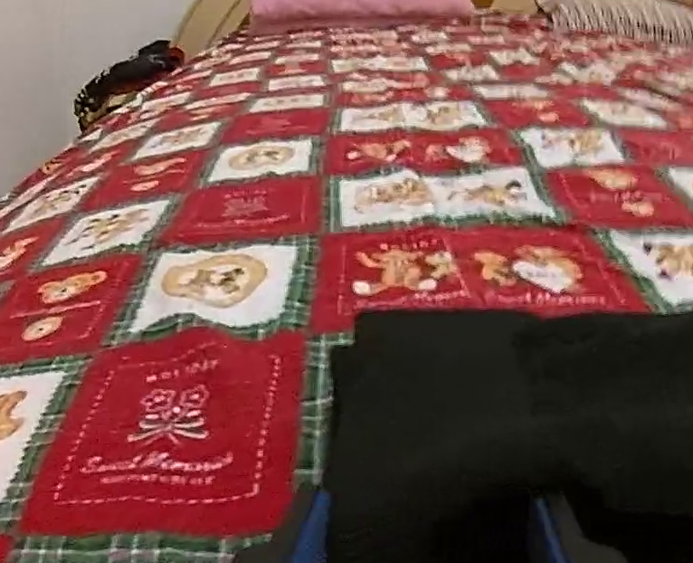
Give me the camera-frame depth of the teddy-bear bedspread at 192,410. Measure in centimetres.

19.1 centimetres

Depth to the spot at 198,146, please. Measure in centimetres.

48.3 centimetres

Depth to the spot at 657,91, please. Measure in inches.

24.7 inches

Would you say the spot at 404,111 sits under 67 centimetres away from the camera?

yes

